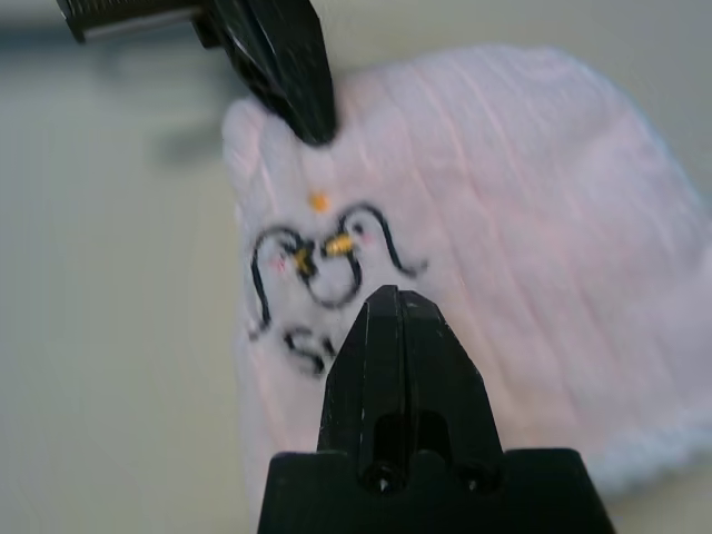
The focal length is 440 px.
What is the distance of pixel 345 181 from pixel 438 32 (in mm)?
179

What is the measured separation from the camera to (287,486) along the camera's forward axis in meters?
0.06

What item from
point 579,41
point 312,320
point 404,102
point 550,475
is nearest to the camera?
point 550,475

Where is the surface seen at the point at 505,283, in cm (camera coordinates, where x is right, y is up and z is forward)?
(4.2, -0.4, 11.9)

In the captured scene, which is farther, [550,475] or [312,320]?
[312,320]

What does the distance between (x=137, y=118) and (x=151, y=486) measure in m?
0.16

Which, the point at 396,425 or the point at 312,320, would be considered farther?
the point at 312,320

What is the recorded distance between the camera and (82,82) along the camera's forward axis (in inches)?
8.56

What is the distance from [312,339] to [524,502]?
64 mm

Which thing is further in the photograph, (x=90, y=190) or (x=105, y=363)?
(x=90, y=190)

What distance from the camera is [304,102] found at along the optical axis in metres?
0.15

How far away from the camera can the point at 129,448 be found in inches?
5.01

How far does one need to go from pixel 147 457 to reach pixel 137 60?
20.5cm

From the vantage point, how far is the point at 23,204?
17.3cm

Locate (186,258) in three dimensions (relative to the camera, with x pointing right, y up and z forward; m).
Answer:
(-0.062, 0.004, 0.164)

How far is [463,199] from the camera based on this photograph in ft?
0.42

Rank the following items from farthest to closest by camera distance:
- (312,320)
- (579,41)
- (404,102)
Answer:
(579,41) → (404,102) → (312,320)

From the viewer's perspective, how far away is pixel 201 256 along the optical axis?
165 millimetres

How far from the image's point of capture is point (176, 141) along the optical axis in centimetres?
19.8

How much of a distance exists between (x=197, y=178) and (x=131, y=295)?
59 millimetres

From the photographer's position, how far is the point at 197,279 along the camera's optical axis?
160mm

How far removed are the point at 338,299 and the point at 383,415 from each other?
0.144ft

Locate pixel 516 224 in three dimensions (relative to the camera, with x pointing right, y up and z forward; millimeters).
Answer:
(48, 13, 126)
